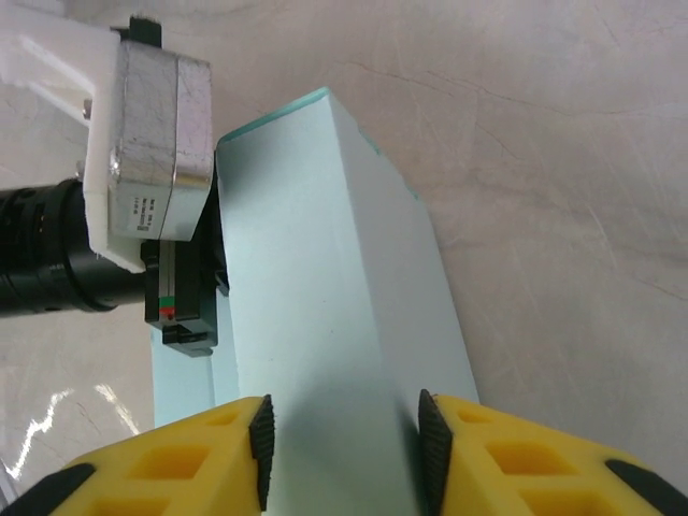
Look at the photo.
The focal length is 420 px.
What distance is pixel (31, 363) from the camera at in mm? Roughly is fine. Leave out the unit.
325
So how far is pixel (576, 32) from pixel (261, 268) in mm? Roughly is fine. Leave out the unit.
179
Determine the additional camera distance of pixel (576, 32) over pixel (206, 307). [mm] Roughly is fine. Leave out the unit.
31
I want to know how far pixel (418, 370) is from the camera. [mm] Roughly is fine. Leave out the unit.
116
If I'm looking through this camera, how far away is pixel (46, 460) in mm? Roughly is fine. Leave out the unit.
302
